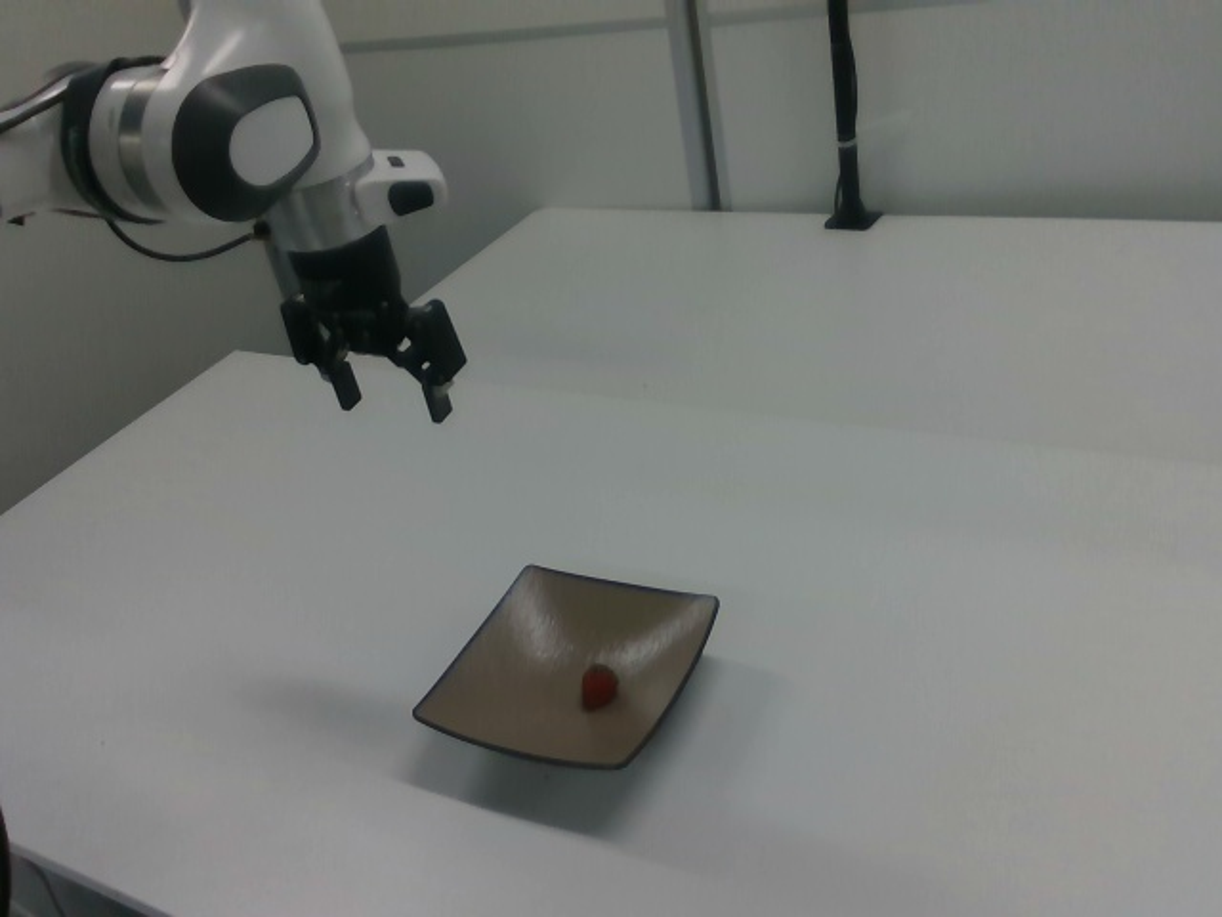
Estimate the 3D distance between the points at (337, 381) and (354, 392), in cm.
2.5
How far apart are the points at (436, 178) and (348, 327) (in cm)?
14.3
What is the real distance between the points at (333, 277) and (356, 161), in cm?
8.6
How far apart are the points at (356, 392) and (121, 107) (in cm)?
32.4
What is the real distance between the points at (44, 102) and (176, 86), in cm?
10.2
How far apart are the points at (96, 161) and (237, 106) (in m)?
0.100
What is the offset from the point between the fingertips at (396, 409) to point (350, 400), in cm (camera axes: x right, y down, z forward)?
-4.1, -0.9, 1.2
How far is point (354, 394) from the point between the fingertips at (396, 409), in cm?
4.4
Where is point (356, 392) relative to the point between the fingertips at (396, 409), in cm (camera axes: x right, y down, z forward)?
-3.7, -1.5, 1.8
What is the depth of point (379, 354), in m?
0.911
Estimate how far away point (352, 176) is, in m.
0.810
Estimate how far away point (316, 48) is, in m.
0.763
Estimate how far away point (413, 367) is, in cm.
90.2
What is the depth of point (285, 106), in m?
0.728
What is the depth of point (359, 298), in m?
0.858
